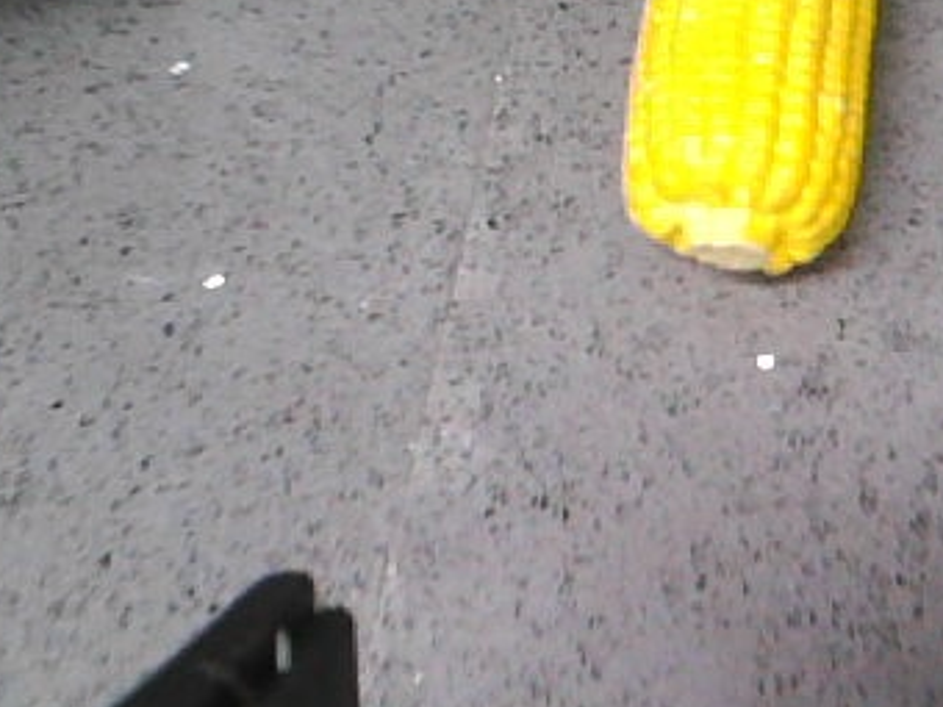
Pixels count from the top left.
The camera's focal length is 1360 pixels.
you're the gripper. is the corn less than 24 cm from your fingertips?
=> Yes
